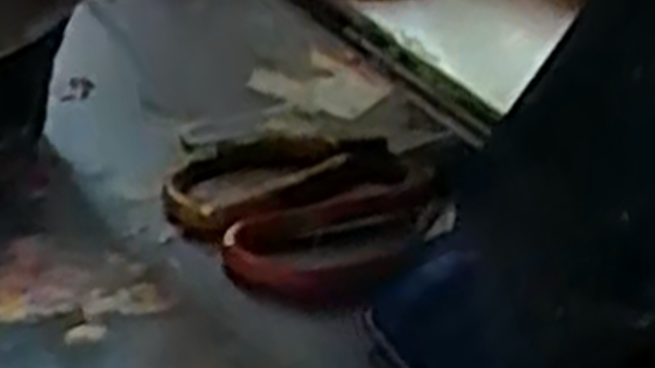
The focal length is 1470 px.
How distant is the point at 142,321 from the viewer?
53.5 cm

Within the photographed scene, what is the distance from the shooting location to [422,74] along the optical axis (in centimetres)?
45.1

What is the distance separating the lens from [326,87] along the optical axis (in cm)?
71.1

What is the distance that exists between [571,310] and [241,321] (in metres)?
0.19

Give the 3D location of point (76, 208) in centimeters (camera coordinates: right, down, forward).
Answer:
(-10.1, 1.0, 58.9)

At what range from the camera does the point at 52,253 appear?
0.56 m

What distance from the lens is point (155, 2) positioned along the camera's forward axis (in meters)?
0.77

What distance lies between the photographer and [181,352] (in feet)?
1.72

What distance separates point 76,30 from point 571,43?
0.35m

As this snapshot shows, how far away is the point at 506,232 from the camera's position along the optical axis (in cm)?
40.1

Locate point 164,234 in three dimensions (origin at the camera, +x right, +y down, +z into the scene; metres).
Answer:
(-0.065, 0.020, 0.585)

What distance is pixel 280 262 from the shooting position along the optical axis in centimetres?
57.4

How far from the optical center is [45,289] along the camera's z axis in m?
0.54

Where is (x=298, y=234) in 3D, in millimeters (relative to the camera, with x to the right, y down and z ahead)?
(-11, 20, 587)

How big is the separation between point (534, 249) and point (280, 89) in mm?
330
